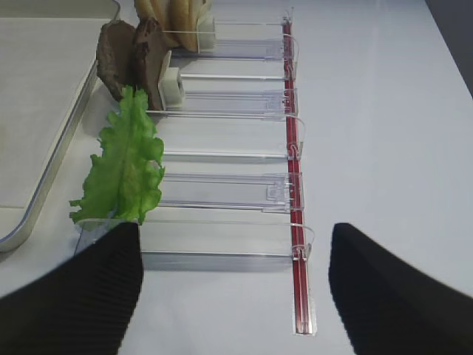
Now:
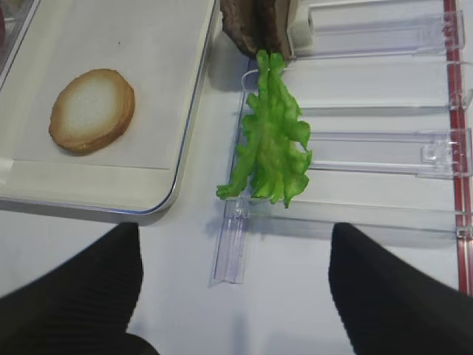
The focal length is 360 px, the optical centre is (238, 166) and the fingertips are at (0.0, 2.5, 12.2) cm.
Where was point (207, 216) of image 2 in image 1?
[59, 254]
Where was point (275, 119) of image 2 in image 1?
[135, 143]
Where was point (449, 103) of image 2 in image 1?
[287, 154]
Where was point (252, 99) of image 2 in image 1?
[112, 116]
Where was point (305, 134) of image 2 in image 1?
[160, 150]
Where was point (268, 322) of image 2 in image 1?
out of view
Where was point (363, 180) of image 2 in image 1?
[220, 214]
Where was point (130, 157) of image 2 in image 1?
out of view
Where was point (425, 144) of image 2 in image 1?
[269, 185]
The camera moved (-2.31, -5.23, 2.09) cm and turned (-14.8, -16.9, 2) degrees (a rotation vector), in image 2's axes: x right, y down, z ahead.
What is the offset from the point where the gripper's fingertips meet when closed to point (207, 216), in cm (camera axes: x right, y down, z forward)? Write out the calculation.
Match in image 1: (59, 254)
Lens distortion: small
With the camera's turn undone = (59, 254) rotated by (14.8, 16.9, -2) degrees = (182, 159)
Parallax in y = 159 - 216 = -57 px
Pixels from centre = 159 - 166 = -7 px
Depth = (focal length * move down - pixels from centre * move ahead) / parallax = (360 * (-5.23) - (-7) * 2.09) / (-57) = (-1882.8 - (-14.63)) / (-57) = -1868.17 / (-57) = 32.8 cm
Right of the camera = (x - centre x) * depth / focal length = (207 - 238) * 32.8 / 360 = -2.8 cm
Down from the camera = (y - centre y) * depth / focal length = (216 - 166) * 32.8 / 360 = 4.6 cm
Offset = (right, down, depth) - fingertips = (-2.8, 4.6, 32.8) - (0.0, 2.5, 12.2) = (-2.8, 2.1, 20.6) cm
Is that point where the fingertips would close? no
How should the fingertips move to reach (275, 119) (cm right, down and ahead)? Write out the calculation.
Match in image 1: (135, 143)
Lens distortion: small
With the camera's turn undone = (135, 143) rotated by (14.8, 16.9, -2) degrees = (240, 50)
Parallax in y = 50 - 119 = -69 px
Pixels from centre = 50 - 166 = -116 px
Depth = (focal length * move down - pixels from centre * move ahead) / parallax = (360 * (-5.23) - (-116) * 2.09) / (-69) = (-1882.8 - (-242.44)) / (-69) = -1640.36 / (-69) = 23.8 cm
Right of the camera = (x - centre x) * depth / focal length = (275 - 238) * 23.8 / 360 = 2.4 cm
Down from the camera = (y - centre y) * depth / focal length = (119 - 166) * 23.8 / 360 = -3.1 cm
Offset = (right, down, depth) - fingertips = (2.4, -3.1, 23.8) - (0.0, 2.5, 12.2) = (2.4, -5.6, 11.6) cm
Is that point where the fingertips would close? no
